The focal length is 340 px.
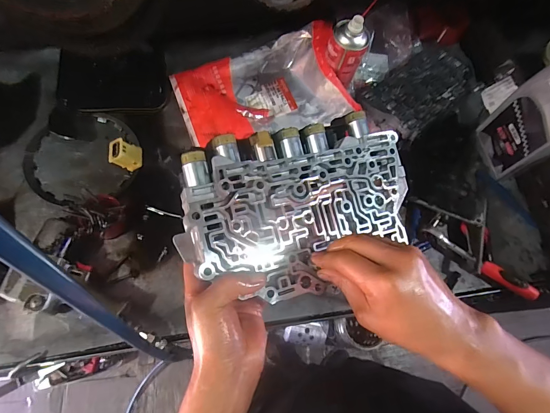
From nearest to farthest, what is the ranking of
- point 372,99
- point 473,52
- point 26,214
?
point 26,214 < point 372,99 < point 473,52

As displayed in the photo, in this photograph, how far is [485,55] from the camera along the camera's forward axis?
726 mm

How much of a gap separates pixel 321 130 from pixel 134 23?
0.31 meters

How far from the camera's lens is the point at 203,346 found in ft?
0.97

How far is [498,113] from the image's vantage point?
626 millimetres

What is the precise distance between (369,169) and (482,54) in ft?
1.84

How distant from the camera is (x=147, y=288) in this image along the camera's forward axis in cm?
57.1

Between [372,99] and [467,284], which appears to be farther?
[372,99]

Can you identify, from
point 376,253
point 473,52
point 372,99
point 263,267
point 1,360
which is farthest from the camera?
point 473,52

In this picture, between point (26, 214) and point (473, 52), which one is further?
point (473, 52)

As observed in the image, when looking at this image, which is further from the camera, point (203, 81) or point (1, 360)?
point (203, 81)

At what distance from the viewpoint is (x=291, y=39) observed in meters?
0.70

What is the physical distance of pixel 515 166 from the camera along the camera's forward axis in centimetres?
60.5

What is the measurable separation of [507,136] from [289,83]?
0.42 meters

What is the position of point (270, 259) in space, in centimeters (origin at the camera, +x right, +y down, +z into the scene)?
(-0.4, 5.1, 33.0)

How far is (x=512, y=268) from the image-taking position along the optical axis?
23.39 inches

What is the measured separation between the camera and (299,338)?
1177 mm

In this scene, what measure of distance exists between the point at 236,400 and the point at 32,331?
40.6 cm

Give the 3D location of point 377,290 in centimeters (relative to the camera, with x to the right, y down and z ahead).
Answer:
(8.0, 6.5, 26.4)

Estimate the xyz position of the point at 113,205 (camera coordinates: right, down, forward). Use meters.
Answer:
(-0.274, -0.001, 0.577)

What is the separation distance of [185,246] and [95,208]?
0.983ft

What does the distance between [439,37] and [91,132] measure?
0.77 meters

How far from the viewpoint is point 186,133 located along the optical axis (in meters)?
0.67
